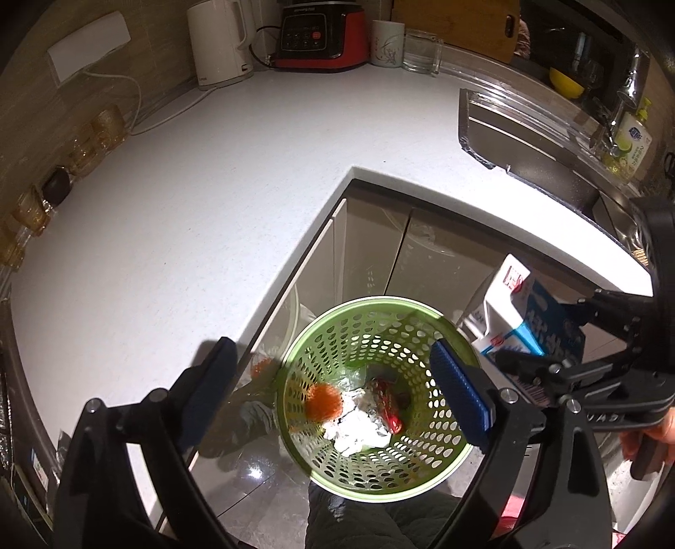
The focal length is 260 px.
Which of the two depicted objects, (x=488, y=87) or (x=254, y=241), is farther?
(x=488, y=87)

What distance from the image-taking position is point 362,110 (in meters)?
0.330

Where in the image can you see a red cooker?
[317, 32]

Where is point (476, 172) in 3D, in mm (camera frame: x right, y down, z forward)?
(166, -118, 252)

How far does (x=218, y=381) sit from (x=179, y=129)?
448 mm

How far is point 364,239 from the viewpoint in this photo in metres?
0.356

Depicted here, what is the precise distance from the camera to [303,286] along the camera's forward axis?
0.273 m

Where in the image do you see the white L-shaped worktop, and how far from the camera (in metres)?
(210, 202), 0.226 metres

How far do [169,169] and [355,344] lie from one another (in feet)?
1.313

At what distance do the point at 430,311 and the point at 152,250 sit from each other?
0.334 meters

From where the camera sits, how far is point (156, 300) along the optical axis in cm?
17.1

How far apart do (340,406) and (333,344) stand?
13.4 cm

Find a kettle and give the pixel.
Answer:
(218, 42)

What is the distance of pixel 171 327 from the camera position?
0.160m

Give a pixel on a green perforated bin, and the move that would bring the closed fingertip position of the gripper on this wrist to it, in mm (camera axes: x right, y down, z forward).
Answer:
(333, 477), offset (0, 208, 110)

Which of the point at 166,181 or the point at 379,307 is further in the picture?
the point at 379,307

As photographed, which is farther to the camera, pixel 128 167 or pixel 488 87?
pixel 488 87

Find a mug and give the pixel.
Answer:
(386, 42)

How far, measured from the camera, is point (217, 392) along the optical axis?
83mm

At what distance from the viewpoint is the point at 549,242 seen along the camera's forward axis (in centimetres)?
20.0

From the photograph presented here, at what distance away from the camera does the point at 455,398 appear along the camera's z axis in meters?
0.082

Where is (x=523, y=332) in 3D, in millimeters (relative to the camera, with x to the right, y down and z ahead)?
(117, 36, 126)

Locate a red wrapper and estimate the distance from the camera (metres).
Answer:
(386, 403), 0.461 metres
